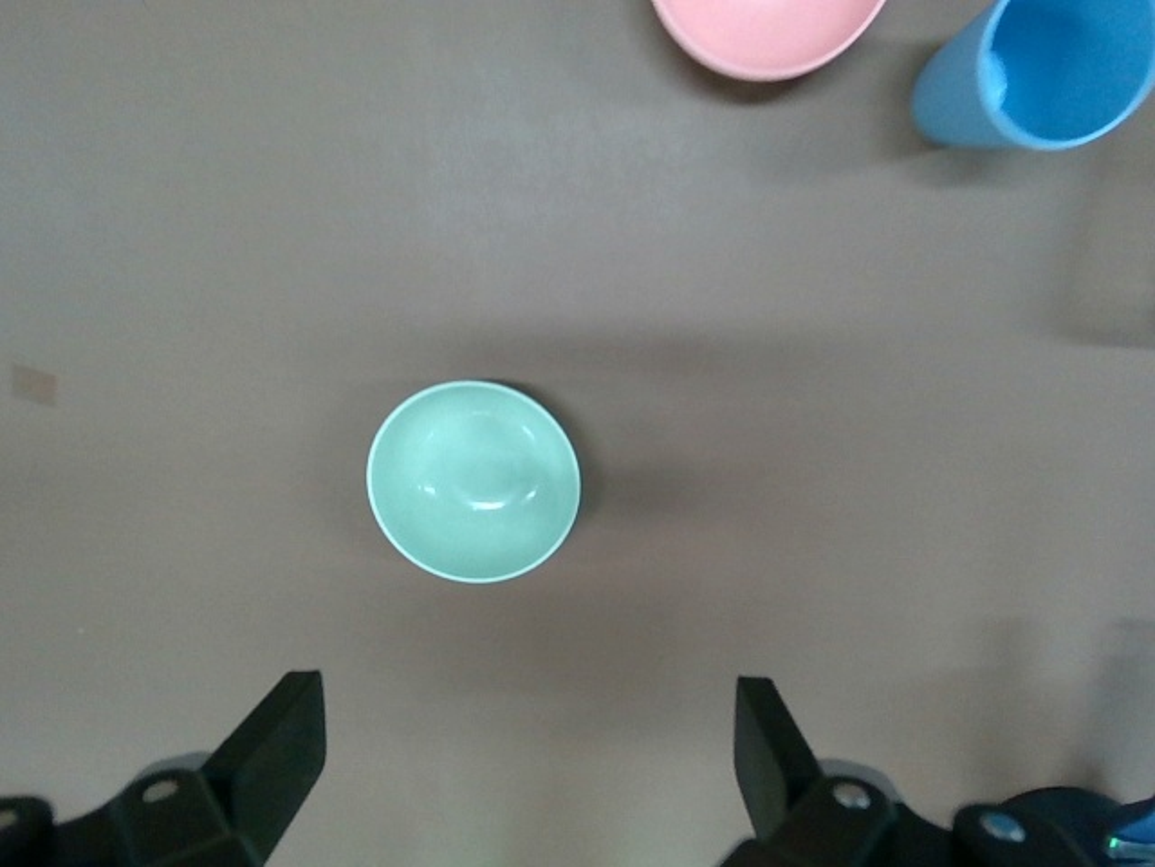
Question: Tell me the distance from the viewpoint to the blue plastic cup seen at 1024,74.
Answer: It's about 15.7in away.

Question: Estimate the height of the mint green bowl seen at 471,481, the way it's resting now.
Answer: It's 1.8in tall.

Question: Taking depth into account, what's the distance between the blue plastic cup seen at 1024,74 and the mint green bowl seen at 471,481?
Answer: About 16.5in, straight-line.

